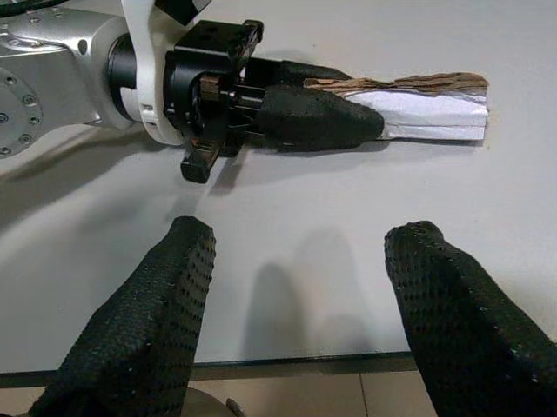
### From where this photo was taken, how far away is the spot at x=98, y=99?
around 17.8 cm

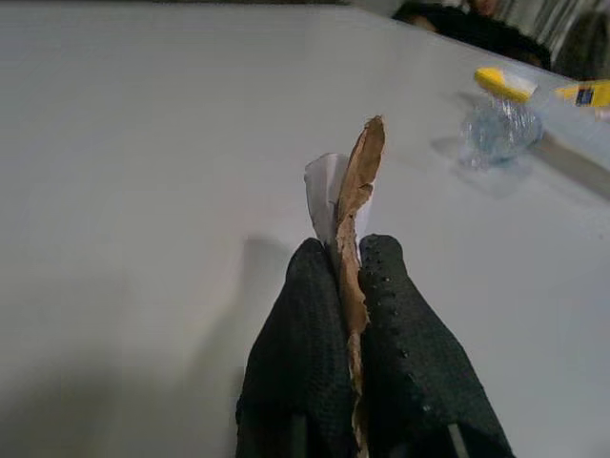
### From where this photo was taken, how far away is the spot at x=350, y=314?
around 6.9 cm

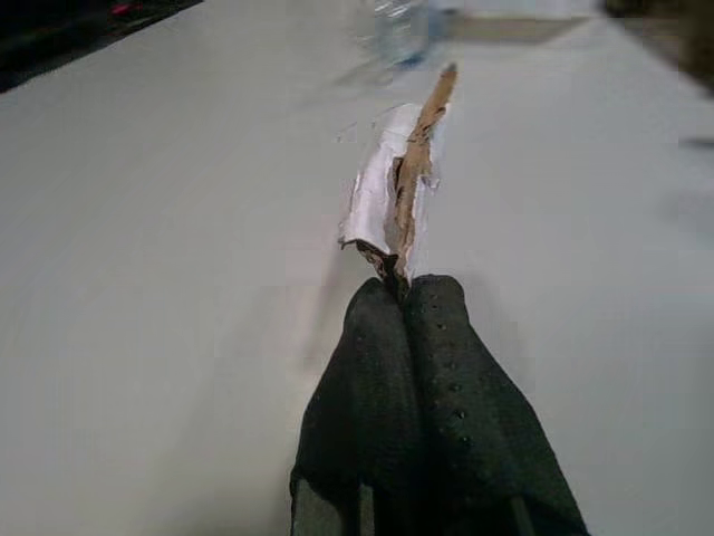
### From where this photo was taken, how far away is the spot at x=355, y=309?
around 8.3 cm

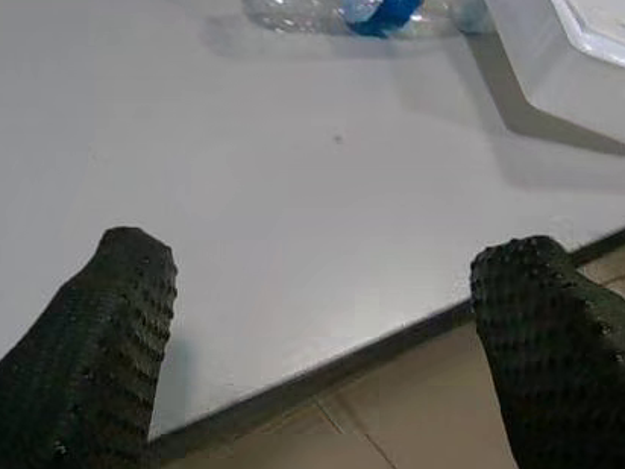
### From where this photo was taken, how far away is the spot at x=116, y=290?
around 7.7 cm

